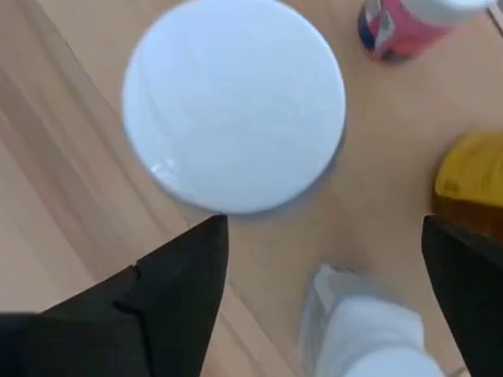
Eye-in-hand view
Estimate how much forward motion is left before the fingertips draw even with the white-capped bottle at pixel <414, 15>. 6.4 centimetres
left/right distance from the fingertips to the white-capped bottle at pixel <414, 15> 3.6 centimetres to the right
